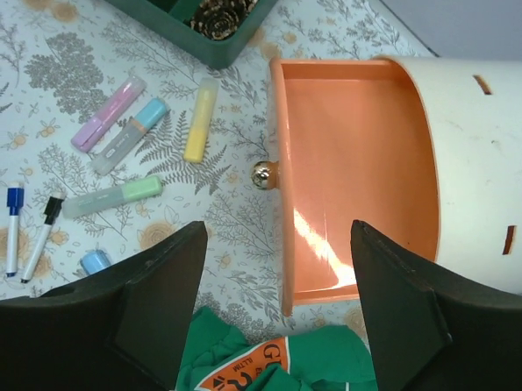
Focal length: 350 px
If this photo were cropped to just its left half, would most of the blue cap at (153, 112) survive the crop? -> yes
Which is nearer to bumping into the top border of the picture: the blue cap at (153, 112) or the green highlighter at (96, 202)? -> the blue cap
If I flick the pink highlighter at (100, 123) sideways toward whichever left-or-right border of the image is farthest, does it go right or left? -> right
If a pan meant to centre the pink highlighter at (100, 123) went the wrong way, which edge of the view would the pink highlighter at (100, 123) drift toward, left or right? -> left
